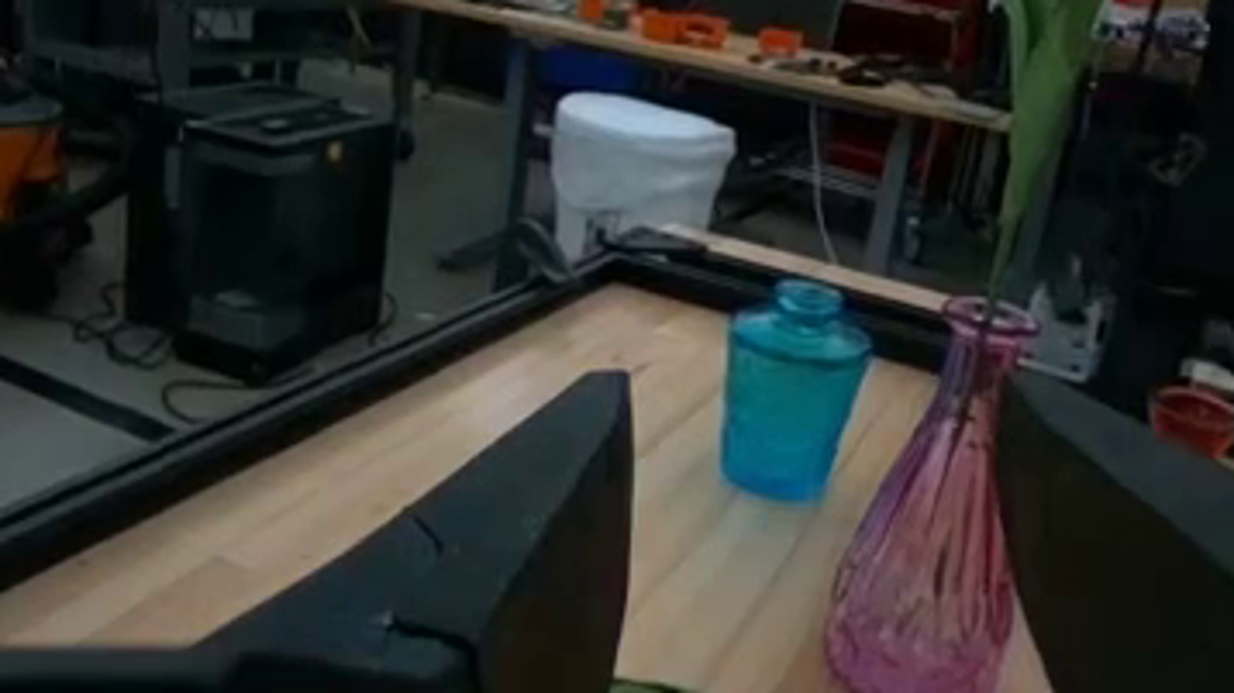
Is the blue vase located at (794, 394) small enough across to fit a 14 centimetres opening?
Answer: Yes
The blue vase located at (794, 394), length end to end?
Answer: around 10.6 centimetres
